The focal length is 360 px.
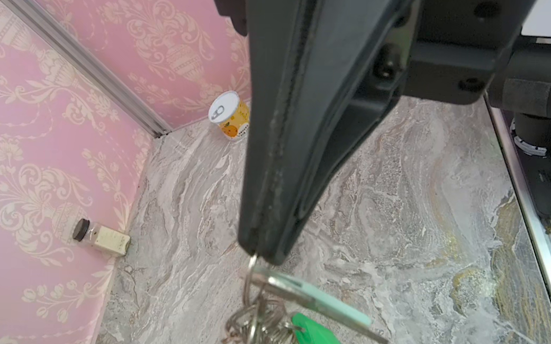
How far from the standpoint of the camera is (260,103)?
0.285 feet

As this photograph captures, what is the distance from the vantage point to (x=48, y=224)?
0.655 meters

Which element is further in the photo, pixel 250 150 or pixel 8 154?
pixel 8 154

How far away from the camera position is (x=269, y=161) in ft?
0.278

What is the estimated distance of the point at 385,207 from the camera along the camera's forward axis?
50.8 cm

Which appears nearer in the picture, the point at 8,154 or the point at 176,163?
the point at 8,154

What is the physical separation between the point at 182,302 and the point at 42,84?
510 millimetres

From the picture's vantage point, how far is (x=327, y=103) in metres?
0.083

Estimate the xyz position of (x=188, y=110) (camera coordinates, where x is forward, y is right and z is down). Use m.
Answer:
(0.919, -0.233, -0.149)

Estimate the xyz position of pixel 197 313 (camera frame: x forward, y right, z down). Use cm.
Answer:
(57.3, -13.0, 21.6)

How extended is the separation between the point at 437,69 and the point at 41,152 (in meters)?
0.754

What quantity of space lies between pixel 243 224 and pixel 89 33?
2.704ft

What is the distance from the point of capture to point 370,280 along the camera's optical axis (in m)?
0.467

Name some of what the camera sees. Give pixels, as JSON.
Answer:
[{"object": "keys", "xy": [295, 290]}]

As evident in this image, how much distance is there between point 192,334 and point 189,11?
0.562 meters

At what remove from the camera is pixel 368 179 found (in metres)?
0.542

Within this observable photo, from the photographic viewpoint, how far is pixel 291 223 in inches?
3.64

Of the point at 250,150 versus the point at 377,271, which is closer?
the point at 250,150
